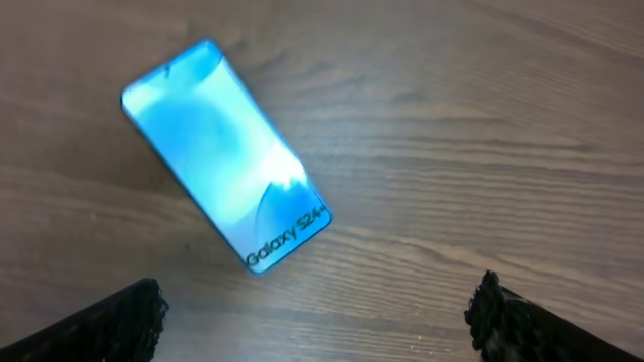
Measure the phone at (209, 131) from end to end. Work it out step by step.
True size ≈ 15.6 cm
Edges: (162, 65), (293, 249)
Size in pixels = sqrt((293 - 162)^2 + (249 - 65)^2) = 226 px
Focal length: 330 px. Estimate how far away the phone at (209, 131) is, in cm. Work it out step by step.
Depth = focal length * true size / size in pixels = 330 * 15.6 / 226 = 22.8 cm
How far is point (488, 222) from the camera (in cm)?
28.9
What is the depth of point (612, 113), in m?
0.310
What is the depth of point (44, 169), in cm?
21.1
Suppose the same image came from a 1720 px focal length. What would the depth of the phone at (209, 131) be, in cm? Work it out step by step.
Depth = focal length * true size / size in pixels = 1720 * 15.6 / 226 = 118.7 cm
